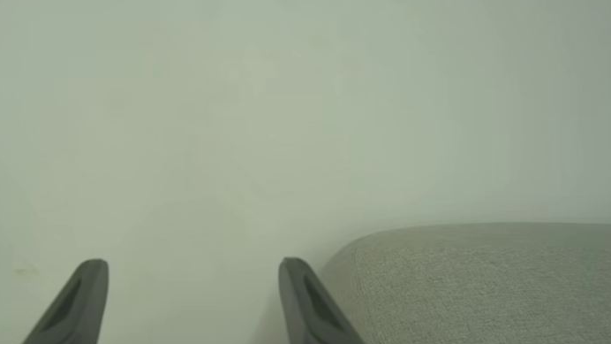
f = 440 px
Looking through the camera, the spot at pixel (592, 286) is about 14.1 inches away.
The spot at pixel (448, 294) sits 14.0 inches from the camera.
The estimated depth of the spot at pixel (418, 29) from the camera is 17.8 inches.
